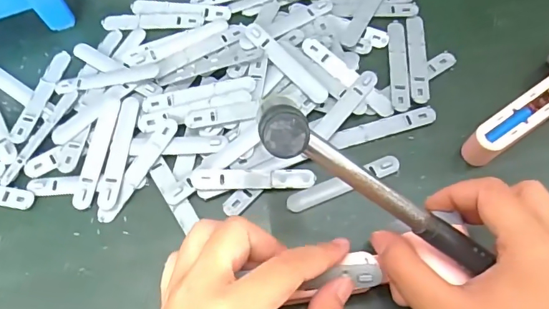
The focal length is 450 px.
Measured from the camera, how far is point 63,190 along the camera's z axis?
0.357 meters

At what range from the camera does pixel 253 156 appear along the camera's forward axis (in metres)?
0.358

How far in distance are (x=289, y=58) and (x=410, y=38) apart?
0.373 feet

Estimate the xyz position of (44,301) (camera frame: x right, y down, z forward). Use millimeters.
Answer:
(-168, 108, 327)

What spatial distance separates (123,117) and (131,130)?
0.54 inches

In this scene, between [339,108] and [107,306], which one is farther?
[339,108]

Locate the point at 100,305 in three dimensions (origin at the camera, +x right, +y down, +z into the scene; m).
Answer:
(-0.129, 0.112, 0.331)

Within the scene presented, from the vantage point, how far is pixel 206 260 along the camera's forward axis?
0.251m

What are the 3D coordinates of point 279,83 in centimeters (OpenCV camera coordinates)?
(0.4, -6.0, 37.9)

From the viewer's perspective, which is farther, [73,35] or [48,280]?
[73,35]

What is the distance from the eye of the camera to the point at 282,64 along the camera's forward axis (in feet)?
1.254

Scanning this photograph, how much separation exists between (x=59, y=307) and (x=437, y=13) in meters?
0.401

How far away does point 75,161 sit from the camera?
0.359 meters

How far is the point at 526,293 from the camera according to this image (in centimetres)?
22.5

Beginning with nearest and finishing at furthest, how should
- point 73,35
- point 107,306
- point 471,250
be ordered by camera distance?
point 471,250
point 107,306
point 73,35

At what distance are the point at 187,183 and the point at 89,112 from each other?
4.26 inches

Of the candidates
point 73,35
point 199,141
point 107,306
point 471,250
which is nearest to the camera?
point 471,250

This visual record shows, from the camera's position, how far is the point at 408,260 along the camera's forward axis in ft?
0.889

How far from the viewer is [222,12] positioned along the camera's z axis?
16.43 inches

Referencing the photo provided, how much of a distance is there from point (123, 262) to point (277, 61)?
20.4cm

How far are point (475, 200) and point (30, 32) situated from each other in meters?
0.407

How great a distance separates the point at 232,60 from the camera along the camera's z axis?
385 millimetres
